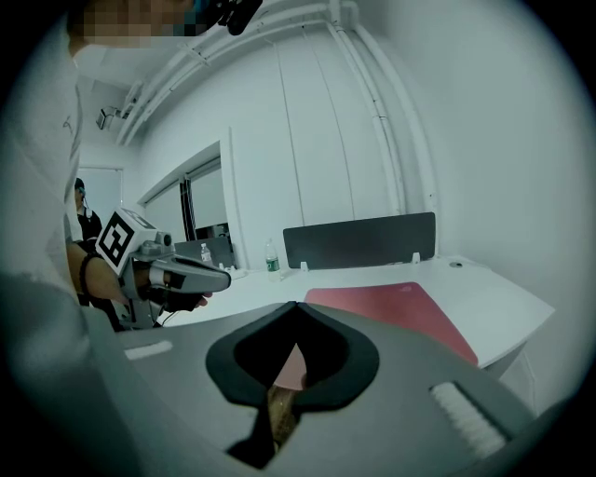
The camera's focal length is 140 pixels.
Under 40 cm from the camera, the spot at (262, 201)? Nope.
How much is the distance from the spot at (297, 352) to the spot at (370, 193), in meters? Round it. Around 0.79 m.
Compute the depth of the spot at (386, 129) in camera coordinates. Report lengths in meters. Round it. About 0.57 m.
